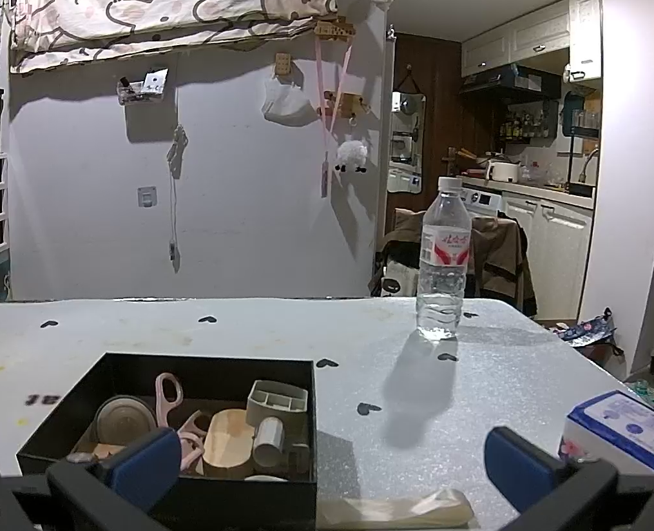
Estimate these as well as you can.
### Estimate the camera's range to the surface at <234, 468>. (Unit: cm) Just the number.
32.7

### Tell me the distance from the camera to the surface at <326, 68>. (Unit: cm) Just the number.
126.6

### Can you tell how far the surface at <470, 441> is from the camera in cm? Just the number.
41.1

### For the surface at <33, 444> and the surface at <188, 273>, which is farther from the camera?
surface at <188, 273>

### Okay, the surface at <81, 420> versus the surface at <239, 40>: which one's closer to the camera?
surface at <81, 420>

